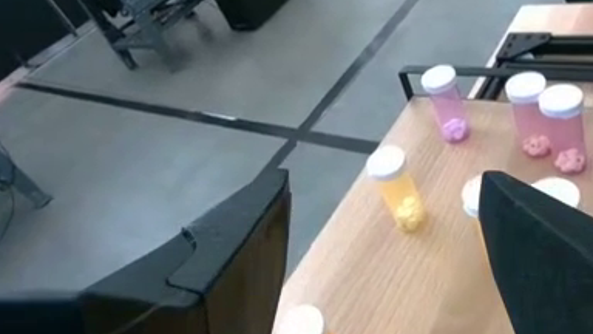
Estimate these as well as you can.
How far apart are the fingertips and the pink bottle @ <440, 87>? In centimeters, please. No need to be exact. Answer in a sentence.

Measured from the fingertips, the pink bottle @ <440, 87> is 28 cm away.

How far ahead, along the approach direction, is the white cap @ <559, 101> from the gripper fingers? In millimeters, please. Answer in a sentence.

Along the gripper's pointing direction, the white cap @ <559, 101> lies ahead of the fingertips by 202 mm.

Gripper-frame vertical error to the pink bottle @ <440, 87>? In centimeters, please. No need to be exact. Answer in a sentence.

The up/down move of the end effector in its own frame that lines it up with the pink bottle @ <440, 87> is 6 cm down.

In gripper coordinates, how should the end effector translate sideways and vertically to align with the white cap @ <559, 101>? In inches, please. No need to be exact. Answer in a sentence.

The in-plane displacement from the gripper axis to the white cap @ <559, 101> amounts to 5 in right and 2 in down.

